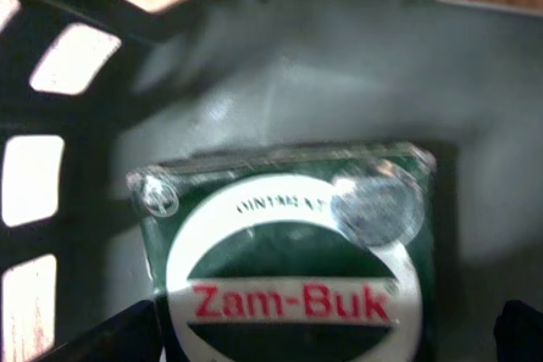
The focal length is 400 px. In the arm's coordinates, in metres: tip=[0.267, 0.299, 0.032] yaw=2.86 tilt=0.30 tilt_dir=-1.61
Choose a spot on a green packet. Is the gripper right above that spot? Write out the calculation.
Green packet: pixel (288, 232)
Going straight down, the gripper lands at: (321, 324)
Error right in the picture ≈ -0.007 m
Error up in the picture ≈ 0.025 m
Picture right, in the arm's axes = (cos(yaw), sin(yaw)) = (cos(2.86), sin(2.86)) = (-0.961, 0.278)
Picture up, in the arm's axes = (-sin(yaw), cos(yaw)) = (-0.278, -0.961)
Move = error right · picture right + error up · picture up = -0.007 · (-0.961, 0.278) + 0.025 · (-0.278, -0.961) = (0.000, -0.026) m
New position = tip + move = (0.267, 0.299) + (0.000, -0.026) = (0.267, 0.273) m
Distance to move = √(0.000² + (-0.026)²) = 0.026 m
Lined up (within 0.02 m)? 0.026 ≥ 0.02, so no
